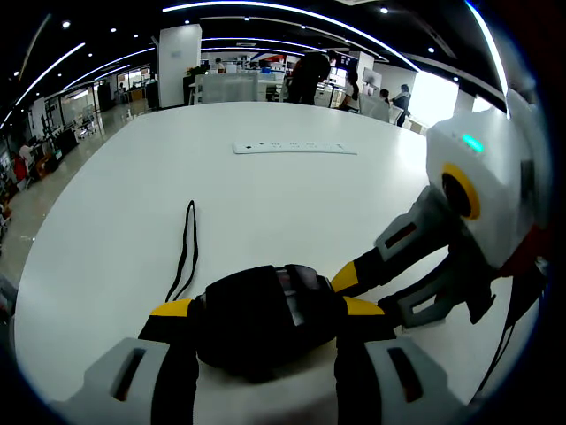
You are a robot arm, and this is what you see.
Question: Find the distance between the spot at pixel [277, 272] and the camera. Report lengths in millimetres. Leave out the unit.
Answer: 87

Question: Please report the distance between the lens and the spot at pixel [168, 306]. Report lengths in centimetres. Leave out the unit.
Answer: 8.3

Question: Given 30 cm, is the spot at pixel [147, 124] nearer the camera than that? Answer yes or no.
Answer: No

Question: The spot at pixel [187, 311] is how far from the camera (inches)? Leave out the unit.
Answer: 3.3

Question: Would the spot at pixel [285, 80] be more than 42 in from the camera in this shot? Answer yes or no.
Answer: Yes

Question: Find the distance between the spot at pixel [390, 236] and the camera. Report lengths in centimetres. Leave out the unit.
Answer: 12.4

